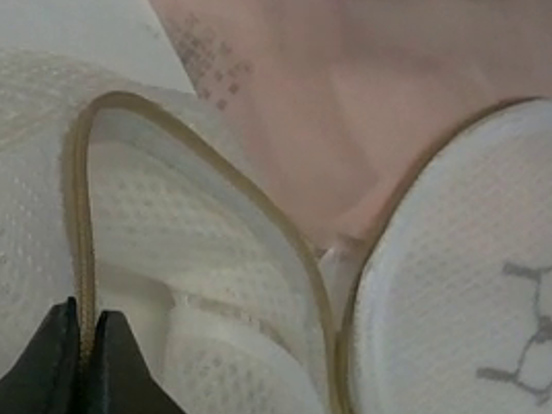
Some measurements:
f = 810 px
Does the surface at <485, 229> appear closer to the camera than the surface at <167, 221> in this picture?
nope
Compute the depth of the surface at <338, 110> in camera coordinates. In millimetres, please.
299
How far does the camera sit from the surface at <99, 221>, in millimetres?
228
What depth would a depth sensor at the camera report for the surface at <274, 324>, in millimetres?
250
